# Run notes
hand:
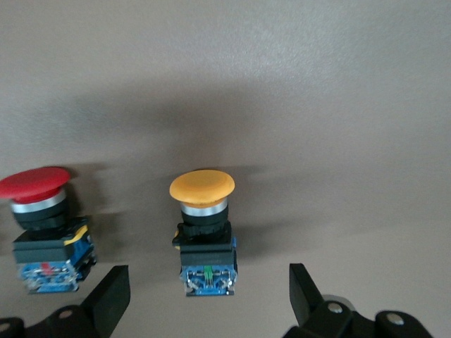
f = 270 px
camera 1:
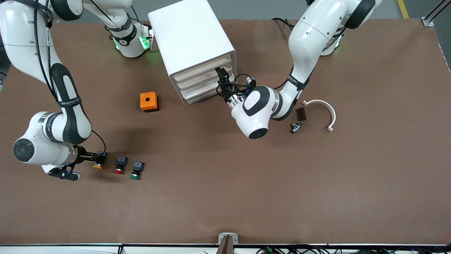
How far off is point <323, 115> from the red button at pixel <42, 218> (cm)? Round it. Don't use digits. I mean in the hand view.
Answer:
Eighteen centimetres
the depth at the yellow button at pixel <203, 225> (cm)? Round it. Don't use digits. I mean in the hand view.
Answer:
Seventeen centimetres
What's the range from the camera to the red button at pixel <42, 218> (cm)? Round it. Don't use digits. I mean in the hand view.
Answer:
Sixteen centimetres
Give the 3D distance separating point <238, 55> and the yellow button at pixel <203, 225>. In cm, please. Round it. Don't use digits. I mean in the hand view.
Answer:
Ten centimetres
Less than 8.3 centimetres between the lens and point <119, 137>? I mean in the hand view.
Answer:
No
